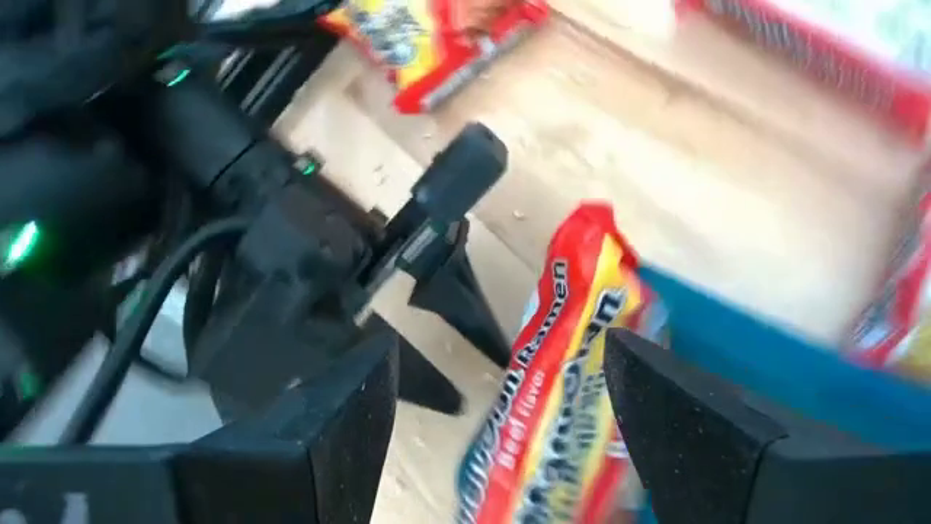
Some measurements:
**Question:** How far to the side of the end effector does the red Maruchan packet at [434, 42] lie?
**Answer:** 2.9 centimetres to the left

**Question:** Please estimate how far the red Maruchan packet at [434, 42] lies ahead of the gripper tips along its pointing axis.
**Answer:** 25.4 centimetres

